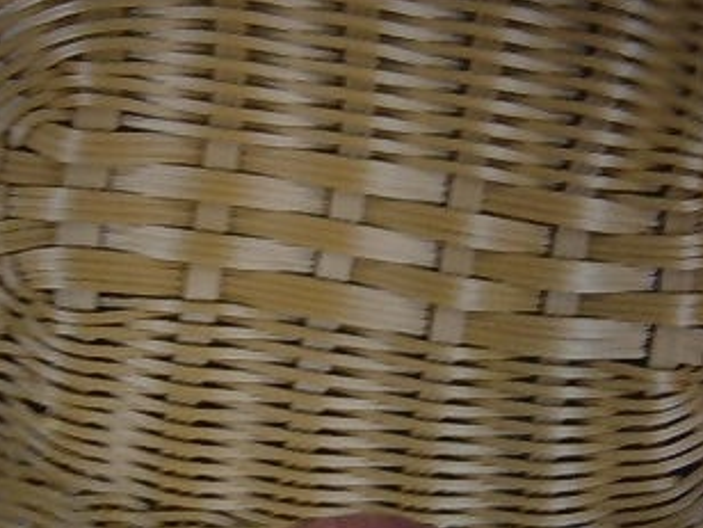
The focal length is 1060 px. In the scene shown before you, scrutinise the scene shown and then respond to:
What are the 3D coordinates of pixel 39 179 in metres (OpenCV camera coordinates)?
(-0.079, -0.022, 0.269)

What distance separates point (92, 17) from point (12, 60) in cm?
2.3

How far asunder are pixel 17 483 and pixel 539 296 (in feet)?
0.491

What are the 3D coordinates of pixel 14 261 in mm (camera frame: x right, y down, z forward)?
(-86, -1, 269)

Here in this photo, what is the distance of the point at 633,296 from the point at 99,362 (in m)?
0.146

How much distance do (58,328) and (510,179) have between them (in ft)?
0.411

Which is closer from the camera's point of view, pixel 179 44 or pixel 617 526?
pixel 179 44

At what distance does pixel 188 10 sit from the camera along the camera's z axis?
0.886 ft

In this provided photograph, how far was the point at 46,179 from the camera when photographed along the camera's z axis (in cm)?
26.9

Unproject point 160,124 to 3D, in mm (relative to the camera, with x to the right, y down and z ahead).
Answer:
(-49, -36, 273)

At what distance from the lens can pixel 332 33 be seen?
27.9 centimetres

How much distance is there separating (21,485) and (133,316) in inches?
2.13

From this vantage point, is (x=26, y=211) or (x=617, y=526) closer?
(x=26, y=211)

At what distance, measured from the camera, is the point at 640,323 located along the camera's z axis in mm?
299

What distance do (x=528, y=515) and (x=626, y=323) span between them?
6.0 cm

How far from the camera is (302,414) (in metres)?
0.286

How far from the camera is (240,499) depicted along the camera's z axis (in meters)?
0.289

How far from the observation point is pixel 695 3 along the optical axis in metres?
0.292

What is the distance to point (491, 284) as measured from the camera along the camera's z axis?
0.954 ft

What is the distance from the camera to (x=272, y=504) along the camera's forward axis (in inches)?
11.44

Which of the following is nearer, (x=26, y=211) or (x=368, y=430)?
(x=26, y=211)
